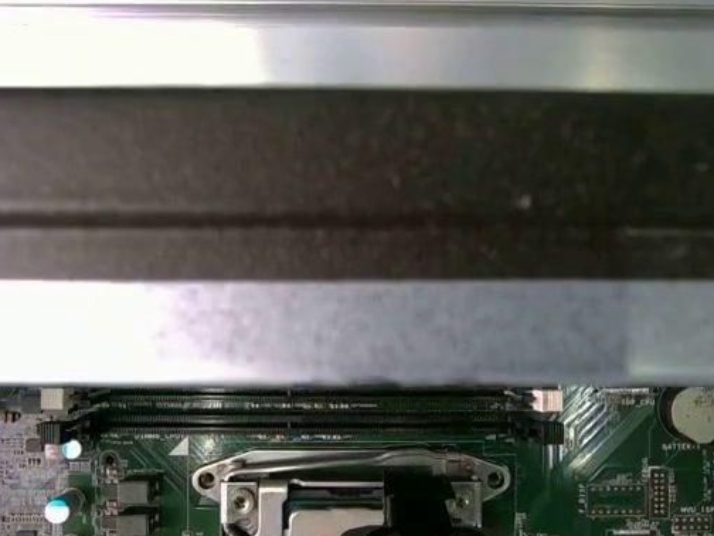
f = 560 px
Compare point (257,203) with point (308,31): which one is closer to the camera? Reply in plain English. Checking point (257,203) against point (308,31), the one with less depth is point (257,203).
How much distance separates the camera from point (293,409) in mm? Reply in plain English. From where the picture was taken, point (293,409) is about 182 millimetres away.
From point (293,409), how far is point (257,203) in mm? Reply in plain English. The segment joining point (293,409) and point (257,203) has a length of 156 millimetres.
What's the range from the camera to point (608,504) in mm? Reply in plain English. In camera coordinates, point (608,504) has a depth of 179 millimetres.
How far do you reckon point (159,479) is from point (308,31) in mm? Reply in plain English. distance from point (159,479) to point (308,31) is roughly 164 millimetres
